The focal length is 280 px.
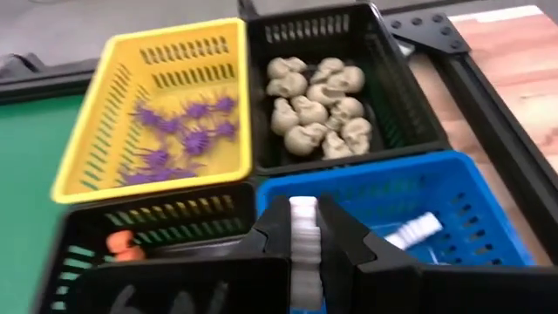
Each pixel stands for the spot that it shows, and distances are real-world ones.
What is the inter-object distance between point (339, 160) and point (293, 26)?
143mm

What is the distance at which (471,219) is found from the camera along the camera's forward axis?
0.143 meters

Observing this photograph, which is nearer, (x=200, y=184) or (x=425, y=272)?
(x=425, y=272)

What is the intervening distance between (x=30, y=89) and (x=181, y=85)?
17.7 centimetres

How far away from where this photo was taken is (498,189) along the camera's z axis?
192 millimetres

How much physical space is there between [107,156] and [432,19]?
29.9 centimetres

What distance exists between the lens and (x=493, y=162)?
20.0 centimetres

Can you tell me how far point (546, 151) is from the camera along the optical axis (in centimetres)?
20.3

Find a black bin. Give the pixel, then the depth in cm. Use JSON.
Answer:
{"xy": [157, 231], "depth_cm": 17.8}

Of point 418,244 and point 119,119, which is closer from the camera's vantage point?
point 418,244

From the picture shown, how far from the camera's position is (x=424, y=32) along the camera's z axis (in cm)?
25.2

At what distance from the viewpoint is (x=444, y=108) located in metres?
0.233

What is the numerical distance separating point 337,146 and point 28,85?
1.076ft

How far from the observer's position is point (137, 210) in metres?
0.162

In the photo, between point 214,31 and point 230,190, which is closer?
point 230,190

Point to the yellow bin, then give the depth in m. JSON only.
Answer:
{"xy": [157, 122], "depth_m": 0.242}

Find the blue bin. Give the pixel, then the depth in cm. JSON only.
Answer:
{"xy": [436, 201], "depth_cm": 16.4}

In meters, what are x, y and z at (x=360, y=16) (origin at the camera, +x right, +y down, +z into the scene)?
(0.066, -0.119, 0.237)

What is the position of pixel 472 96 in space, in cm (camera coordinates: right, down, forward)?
(14.6, -4.7, 21.4)

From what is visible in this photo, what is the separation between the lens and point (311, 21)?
9.44 inches

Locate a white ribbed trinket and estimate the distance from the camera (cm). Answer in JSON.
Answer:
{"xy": [303, 240], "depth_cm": 8.7}
